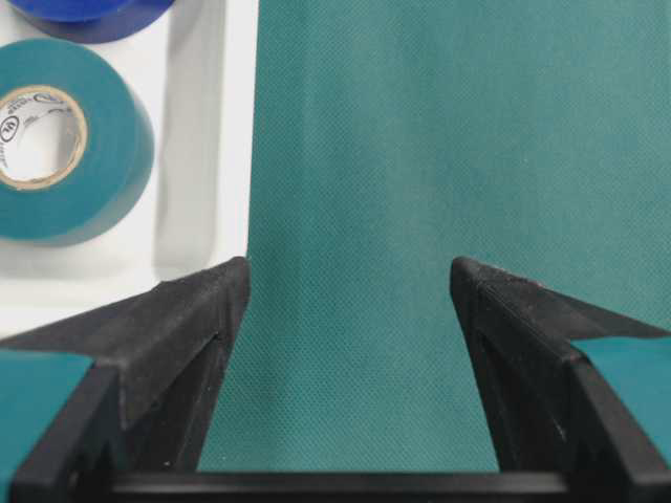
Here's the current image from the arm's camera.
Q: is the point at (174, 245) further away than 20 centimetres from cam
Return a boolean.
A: True
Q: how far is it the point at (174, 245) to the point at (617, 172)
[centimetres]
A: 16.1 centimetres.
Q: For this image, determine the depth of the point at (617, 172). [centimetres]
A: 23.7 centimetres.
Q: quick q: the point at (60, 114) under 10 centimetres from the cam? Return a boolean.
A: False
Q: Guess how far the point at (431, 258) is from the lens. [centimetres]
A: 23.6 centimetres.
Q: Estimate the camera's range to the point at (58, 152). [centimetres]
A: 24.9 centimetres.
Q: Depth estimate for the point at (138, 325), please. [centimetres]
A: 11.3 centimetres.
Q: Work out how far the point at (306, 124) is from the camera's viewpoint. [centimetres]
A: 24.6 centimetres.
